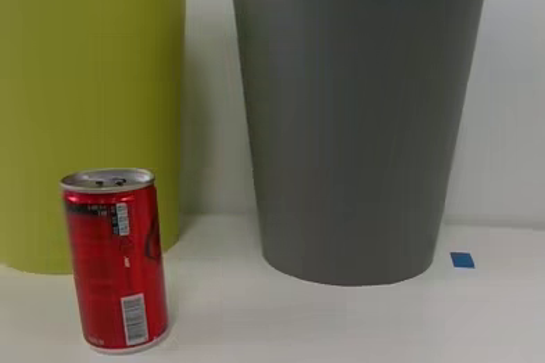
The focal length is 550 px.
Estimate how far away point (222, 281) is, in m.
0.44
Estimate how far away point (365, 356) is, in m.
0.34
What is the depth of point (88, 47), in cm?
37.9
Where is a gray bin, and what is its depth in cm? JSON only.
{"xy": [354, 107], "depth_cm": 37.5}
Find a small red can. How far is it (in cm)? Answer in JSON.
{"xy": [114, 229], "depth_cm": 30.1}
